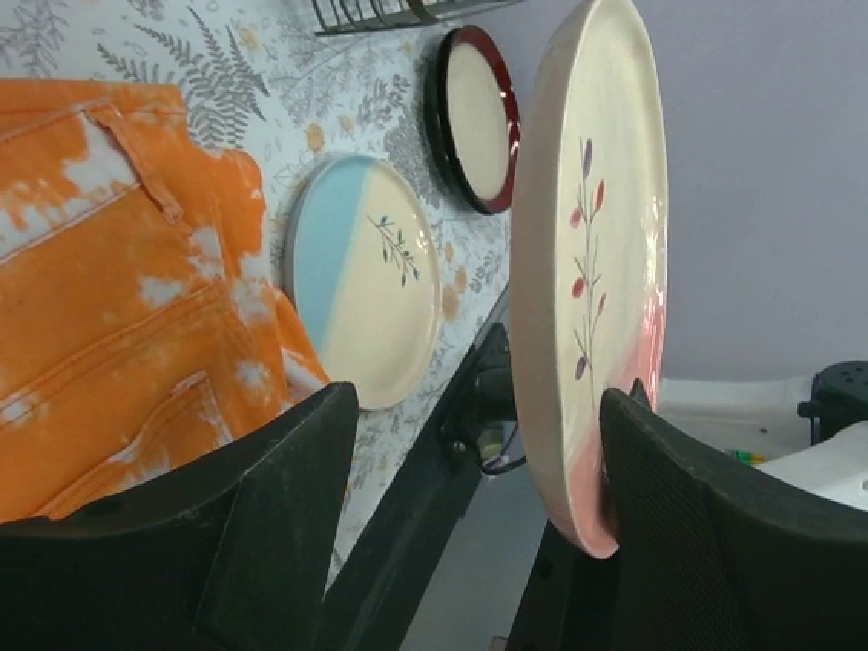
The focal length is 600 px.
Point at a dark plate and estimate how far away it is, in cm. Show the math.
Location: (468, 35)
Opposite edges: (472, 26), (472, 207)
Size in pixels = 207 - 26 = 181 px
Physical size ≈ 19.6 cm
Distance = focal length * physical size / size in pixels = 600 * 19.6 / 181 = 65.0 cm
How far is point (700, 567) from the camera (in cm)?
7.5
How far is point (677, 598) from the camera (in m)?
0.083
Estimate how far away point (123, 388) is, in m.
0.272
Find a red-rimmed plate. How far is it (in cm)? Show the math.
Location: (471, 104)
Opposite edges: (472, 26), (472, 206)
Size in pixels = 206 - 26 = 180 px
Physical size ≈ 19.5 cm
Distance = focal length * physical size / size in pixels = 600 * 19.5 / 180 = 65.0 cm
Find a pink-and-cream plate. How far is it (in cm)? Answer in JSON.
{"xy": [591, 184], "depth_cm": 18.3}
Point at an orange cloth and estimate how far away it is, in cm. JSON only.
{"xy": [151, 345], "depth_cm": 28.5}
